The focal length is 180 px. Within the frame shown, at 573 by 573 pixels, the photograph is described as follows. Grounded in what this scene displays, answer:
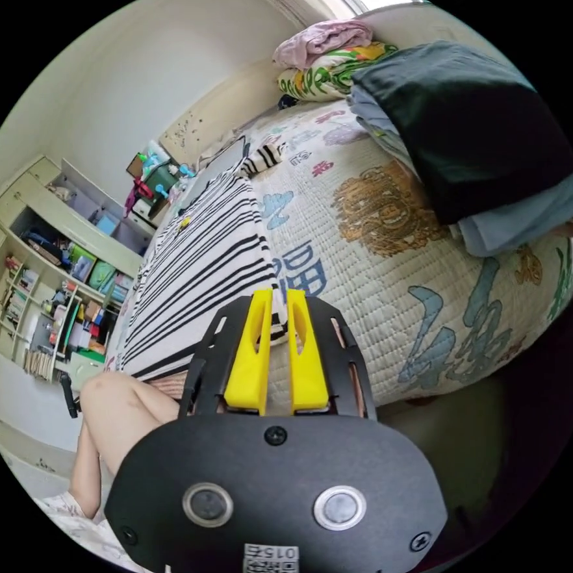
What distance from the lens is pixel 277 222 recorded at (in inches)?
12.10

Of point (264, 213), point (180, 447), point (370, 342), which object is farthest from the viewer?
point (264, 213)

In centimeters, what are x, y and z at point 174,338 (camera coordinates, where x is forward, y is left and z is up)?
(27.8, 19.8, -9.1)

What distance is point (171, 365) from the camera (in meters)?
0.25

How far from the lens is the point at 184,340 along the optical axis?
261mm

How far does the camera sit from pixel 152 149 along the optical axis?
4.846 feet

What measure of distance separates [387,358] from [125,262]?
3.15 metres

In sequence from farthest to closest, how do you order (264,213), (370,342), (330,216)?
(264,213)
(330,216)
(370,342)

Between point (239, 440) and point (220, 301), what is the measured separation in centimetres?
23.2

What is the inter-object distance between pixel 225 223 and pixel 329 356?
1.222ft

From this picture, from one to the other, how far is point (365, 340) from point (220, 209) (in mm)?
444

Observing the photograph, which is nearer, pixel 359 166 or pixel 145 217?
pixel 359 166

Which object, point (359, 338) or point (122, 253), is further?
point (122, 253)

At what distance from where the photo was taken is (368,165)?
0.26 m

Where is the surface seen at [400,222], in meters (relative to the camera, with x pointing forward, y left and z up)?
(0.191, -0.138, 0.078)

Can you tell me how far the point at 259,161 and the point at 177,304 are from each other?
42.7 centimetres

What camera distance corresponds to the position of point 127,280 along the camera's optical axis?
6.903ft

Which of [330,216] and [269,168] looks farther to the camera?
[269,168]

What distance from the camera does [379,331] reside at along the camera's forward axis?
161mm

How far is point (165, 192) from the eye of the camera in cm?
171.8

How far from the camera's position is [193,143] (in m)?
1.58

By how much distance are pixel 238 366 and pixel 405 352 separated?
15.8 centimetres

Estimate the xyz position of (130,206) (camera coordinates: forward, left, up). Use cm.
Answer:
(166.7, 193.3, 104.4)
